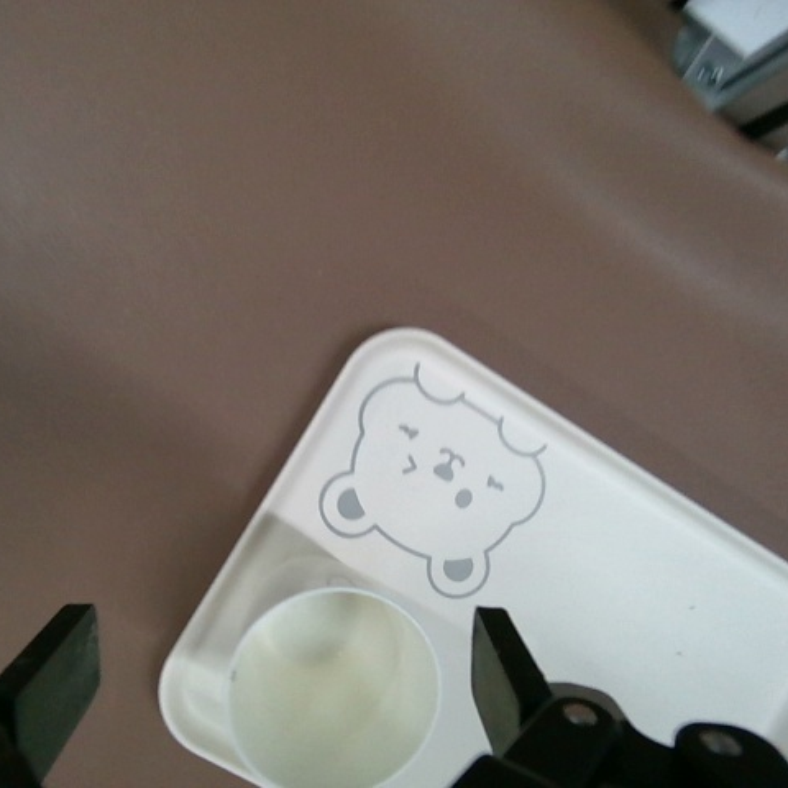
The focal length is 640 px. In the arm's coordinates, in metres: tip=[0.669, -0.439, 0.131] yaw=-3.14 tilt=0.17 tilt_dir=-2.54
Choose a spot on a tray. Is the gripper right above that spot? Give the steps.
Tray: pixel (445, 485)
Going straight down, the gripper lands at: (264, 537)
Offset right in the picture ≈ 0.089 m
Offset up in the picture ≈ 0.022 m
Picture right, in the arm's axes = (cos(yaw), sin(yaw)) = (cos(-3.14), sin(-3.14)) = (-1.000, -0.002)
Picture up, in the arm's axes = (-sin(yaw), cos(yaw)) = (0.002, -1.000)
Move = offset right * picture right + offset up * picture up = 0.089 * (-1.000, -0.002) + 0.022 * (0.002, -1.000) = (-0.089, -0.022) m
New position = tip + move = (0.669, -0.439) + (-0.089, -0.022) = (0.580, -0.461) m
Length of the move = sqrt((-0.089)^2 + (-0.022)^2) = 0.092 m
Lined up (within 0.02 m)? 0.092 >= 0.02, so no
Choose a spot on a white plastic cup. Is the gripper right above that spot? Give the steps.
White plastic cup: pixel (332, 677)
Going straight down, the gripper lands at: (264, 537)
Offset right in the picture ≈ 0.031 m
Offset up in the picture ≈ -0.066 m
Picture right, in the arm's axes = (cos(yaw), sin(yaw)) = (cos(-3.14), sin(-3.14)) = (-1.000, -0.002)
Picture up, in the arm's axes = (-sin(yaw), cos(yaw)) = (0.002, -1.000)
Move = offset right * picture right + offset up * picture up = 0.031 * (-1.000, -0.002) + (-0.066) * (0.002, -1.000) = (-0.031, 0.066) m
New position = tip + move = (0.669, -0.439) + (-0.031, 0.066) = (0.638, -0.373) m
Length of the move = sqrt((-0.031)^2 + 0.066^2) = 0.073 m
Lined up (within 0.02 m)? 0.073 >= 0.02, so no
